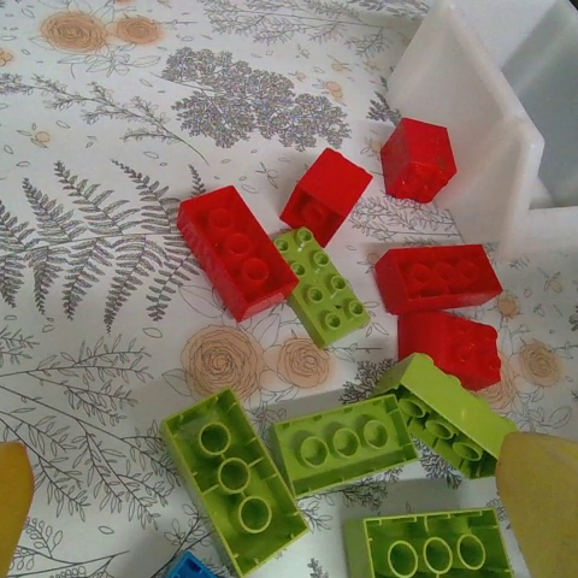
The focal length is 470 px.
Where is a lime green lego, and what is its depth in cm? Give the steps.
Position in the image: (329, 310)
Edge pixels: (281, 236), (346, 334)
Apparent span = √((346 - 281)² + (334 - 236)²) = 118 px
Physical span ≈ 6.1 cm
Distance = focal length · physical span / apparent span = 470 · 6.1 / 118 = 24.3 cm
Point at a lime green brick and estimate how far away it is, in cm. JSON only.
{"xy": [452, 420], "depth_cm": 20.6}
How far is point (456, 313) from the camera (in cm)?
27.4
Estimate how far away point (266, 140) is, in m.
0.300
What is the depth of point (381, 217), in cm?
29.4
